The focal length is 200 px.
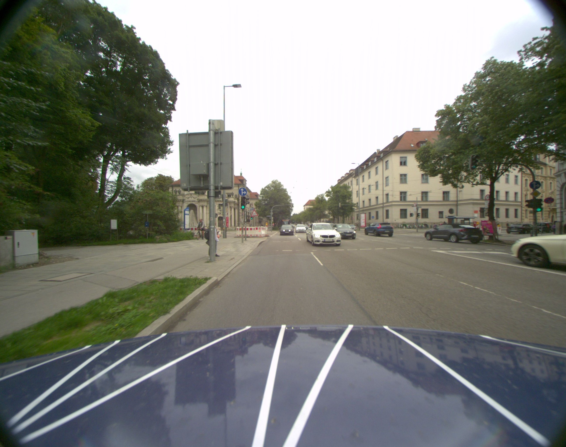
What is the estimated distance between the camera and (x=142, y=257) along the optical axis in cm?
921

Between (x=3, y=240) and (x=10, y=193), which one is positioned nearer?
(x=10, y=193)

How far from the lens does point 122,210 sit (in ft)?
48.6

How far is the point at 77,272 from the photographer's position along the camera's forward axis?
644 centimetres

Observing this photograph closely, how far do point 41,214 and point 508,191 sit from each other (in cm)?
8008

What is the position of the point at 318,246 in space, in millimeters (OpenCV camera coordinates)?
(2322, 1388, 13561)

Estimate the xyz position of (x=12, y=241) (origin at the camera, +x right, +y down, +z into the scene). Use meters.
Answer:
(-8.67, 0.51, 6.34)

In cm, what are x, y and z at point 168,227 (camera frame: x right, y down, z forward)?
(-927, 13, 1594)

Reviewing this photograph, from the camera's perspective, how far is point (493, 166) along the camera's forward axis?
13747 mm

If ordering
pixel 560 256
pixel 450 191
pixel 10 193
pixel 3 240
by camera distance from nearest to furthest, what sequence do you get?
1. pixel 560 256
2. pixel 10 193
3. pixel 3 240
4. pixel 450 191

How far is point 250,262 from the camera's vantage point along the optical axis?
8386 millimetres

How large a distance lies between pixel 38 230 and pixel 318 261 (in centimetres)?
2081

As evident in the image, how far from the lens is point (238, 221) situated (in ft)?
178

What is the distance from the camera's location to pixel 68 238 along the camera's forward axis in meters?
14.0

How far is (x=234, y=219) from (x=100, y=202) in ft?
104

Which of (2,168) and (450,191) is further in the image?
(450,191)

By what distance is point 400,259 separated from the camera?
8.18m

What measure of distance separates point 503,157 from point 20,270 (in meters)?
27.8

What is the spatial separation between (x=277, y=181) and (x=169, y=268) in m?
47.2

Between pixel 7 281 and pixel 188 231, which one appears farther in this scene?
pixel 188 231

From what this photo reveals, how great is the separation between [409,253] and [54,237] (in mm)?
22294

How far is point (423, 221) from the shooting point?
46.7 m

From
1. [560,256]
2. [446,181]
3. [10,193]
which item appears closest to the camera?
[560,256]
